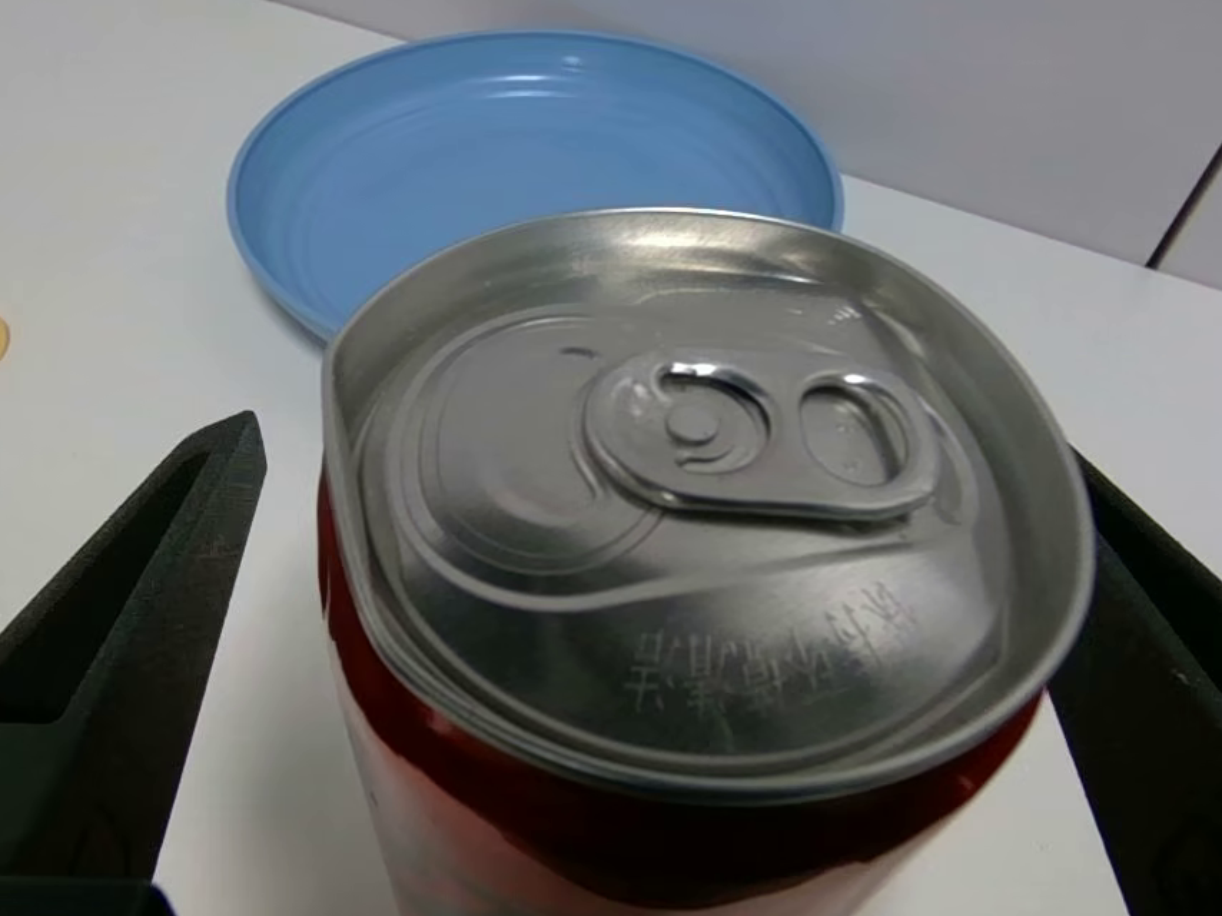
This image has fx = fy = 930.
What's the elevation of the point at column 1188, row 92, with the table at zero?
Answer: It's 6.6 cm up.
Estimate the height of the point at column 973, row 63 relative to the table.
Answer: Its height is 5.9 cm.
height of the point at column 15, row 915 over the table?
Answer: Its height is 13.9 cm.
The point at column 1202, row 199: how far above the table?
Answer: It's 3.3 cm up.
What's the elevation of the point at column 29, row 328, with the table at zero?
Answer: It's 0.0 cm up.
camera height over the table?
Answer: The camera is at 20.0 cm.
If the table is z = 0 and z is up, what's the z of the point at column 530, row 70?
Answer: It's 2.1 cm up.
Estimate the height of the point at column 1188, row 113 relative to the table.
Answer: Its height is 6.0 cm.
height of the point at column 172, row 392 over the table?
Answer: It's 0.0 cm up.
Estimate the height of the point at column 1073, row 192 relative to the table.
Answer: Its height is 2.3 cm.
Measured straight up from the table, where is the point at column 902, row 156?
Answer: It's 1.9 cm up.
